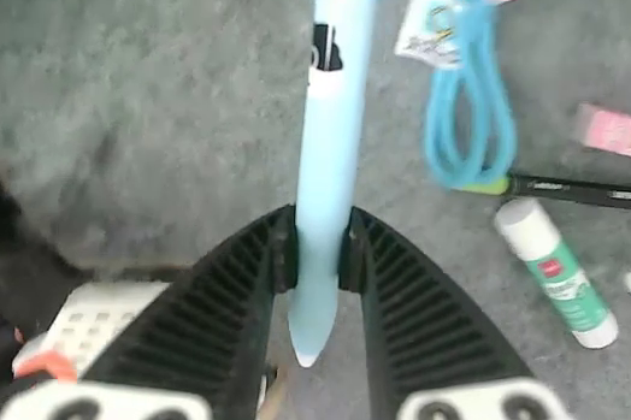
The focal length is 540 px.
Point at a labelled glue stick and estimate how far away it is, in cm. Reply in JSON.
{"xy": [522, 222], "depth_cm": 23.5}
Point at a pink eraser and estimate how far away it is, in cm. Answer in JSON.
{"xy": [609, 131], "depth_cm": 22.7}
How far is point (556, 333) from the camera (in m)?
0.274
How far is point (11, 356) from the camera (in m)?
0.250
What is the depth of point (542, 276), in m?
0.246
